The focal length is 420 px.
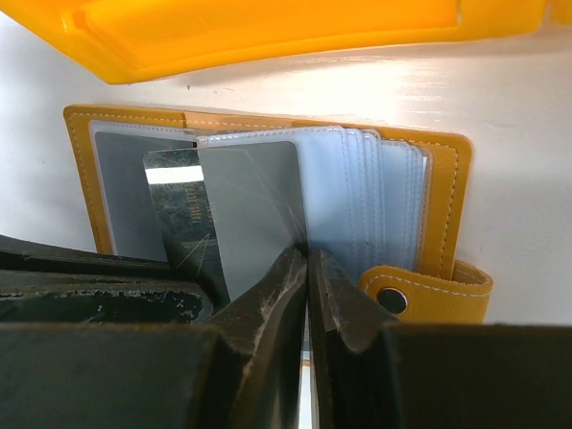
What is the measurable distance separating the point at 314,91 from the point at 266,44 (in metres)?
0.035

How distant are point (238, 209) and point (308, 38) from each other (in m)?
0.074

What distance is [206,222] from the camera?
0.531ft

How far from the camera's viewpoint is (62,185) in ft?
0.679

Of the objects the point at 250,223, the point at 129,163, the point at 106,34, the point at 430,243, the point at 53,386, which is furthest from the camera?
the point at 129,163

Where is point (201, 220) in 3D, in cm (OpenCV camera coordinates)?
(-3.2, 0.2, 16.2)

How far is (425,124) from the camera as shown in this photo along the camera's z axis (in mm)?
124

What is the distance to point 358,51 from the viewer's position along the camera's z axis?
125 millimetres

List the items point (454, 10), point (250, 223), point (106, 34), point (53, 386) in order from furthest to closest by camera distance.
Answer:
1. point (250, 223)
2. point (106, 34)
3. point (454, 10)
4. point (53, 386)

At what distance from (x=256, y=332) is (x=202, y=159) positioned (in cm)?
9.2

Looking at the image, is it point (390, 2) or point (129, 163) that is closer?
point (390, 2)

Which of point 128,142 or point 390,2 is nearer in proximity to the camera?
point 390,2

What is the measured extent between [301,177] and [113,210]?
0.311 feet

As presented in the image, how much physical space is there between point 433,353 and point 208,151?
131mm

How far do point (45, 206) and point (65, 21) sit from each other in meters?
0.139

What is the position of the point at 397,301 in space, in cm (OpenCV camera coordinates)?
(3.9, 3.0, 14.1)

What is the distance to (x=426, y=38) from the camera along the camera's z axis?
8.8cm

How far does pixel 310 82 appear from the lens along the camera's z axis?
135 mm

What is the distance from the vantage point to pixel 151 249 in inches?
7.45

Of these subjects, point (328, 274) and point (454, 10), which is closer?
point (454, 10)

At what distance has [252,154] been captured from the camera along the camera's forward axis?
147 millimetres

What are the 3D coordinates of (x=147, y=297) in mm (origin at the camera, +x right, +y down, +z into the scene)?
(-49, 30, 151)

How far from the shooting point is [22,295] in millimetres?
132
